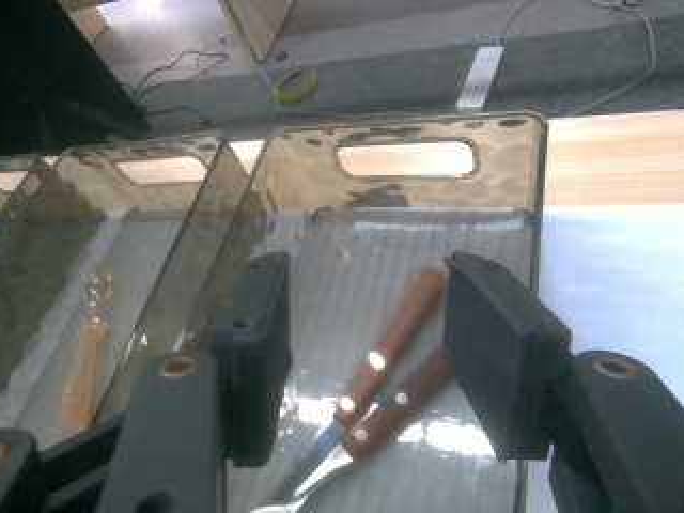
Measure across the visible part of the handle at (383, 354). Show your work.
Physical size: about 10.2 cm
Edge pixels: (340, 421), (438, 271)
Apparent size = sqrt((438 - 340)^2 + (421 - 271)^2) = 179 px
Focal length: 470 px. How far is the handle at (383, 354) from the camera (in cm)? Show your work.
Distance from the camera = focal length * physical size / apparent size = 470 * 10.2 / 179 = 26.8 cm
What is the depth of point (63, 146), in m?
1.48
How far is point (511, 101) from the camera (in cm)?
123.2
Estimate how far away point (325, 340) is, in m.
0.28
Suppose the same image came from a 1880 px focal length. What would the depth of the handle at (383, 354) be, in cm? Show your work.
Distance from the camera = focal length * physical size / apparent size = 1880 * 10.2 / 179 = 107.1 cm
